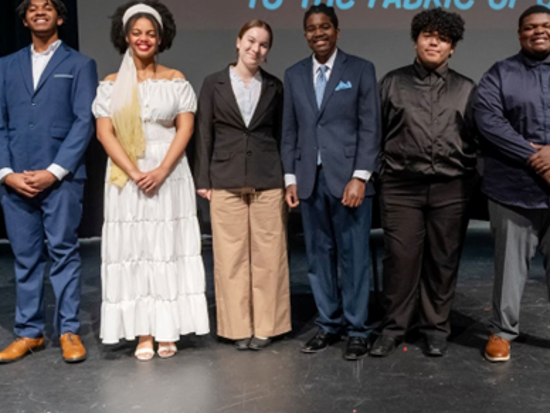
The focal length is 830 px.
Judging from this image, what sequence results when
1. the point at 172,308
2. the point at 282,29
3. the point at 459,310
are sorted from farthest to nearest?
the point at 282,29
the point at 459,310
the point at 172,308

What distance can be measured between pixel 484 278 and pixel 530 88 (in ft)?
6.33

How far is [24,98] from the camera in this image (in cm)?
354

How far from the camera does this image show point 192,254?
3.59 metres

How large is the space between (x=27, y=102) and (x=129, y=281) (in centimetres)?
87

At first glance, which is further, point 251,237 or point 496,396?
point 251,237

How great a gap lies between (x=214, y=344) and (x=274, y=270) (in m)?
0.46

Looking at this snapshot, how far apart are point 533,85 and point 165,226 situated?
1631mm

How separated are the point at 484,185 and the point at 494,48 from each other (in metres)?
2.09

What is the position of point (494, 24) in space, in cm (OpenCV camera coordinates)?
(140, -116, 520)

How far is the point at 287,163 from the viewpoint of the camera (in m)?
3.51

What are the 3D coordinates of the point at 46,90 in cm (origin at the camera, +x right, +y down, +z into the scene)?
(-96, -49, 353)

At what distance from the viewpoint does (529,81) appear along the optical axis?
3299 mm

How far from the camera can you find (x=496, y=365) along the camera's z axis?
338 cm

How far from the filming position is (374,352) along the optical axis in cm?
350

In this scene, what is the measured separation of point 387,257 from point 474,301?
3.69ft

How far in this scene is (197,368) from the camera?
3.46 m

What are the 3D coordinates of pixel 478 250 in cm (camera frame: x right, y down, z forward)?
(145, 31, 583)

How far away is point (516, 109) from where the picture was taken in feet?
10.9

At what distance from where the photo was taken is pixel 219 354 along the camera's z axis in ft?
11.9

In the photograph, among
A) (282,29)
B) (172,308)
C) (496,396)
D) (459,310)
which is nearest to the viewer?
(496,396)

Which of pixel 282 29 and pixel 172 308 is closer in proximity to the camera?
pixel 172 308
